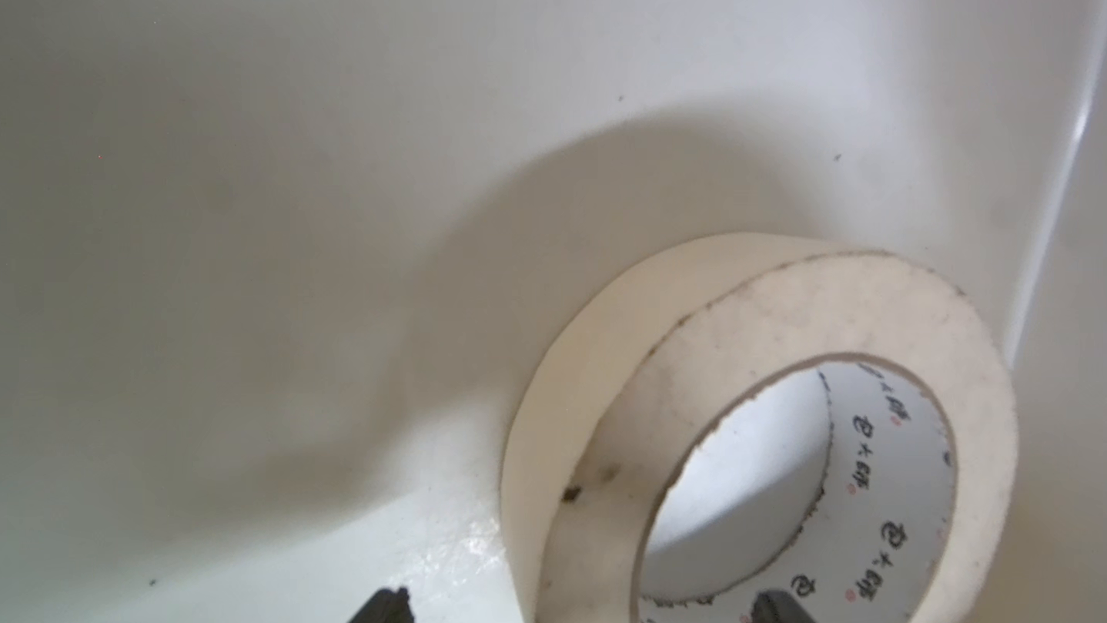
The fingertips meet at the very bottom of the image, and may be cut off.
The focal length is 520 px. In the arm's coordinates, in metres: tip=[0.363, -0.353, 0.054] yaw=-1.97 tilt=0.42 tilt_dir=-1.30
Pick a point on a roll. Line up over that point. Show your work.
Roll: at (788, 363)
Going straight down, the gripper lands at: (583, 616)
Gap right in the image ~ 0.034 m
Gap up in the image ~ 0.045 m
Image right, in the arm's axes = (cos(yaw), sin(yaw)) = (cos(-1.97), sin(-1.97)) = (-0.389, -0.921)
Image up, in the arm's axes = (-sin(yaw), cos(yaw)) = (0.921, -0.389)
Move = gap right * image right + gap up * image up = 0.034 * (-0.389, -0.921) + 0.045 * (0.921, -0.389) = (0.028, -0.049) m
Target = tip + move = (0.363, -0.353) + (0.028, -0.049) = (0.391, -0.402) m
Distance to move = sqrt(0.028**2 + (-0.049)**2) = 0.056 m
Lined up before the move (within 0.02 m)? 0.056 >= 0.02, so no
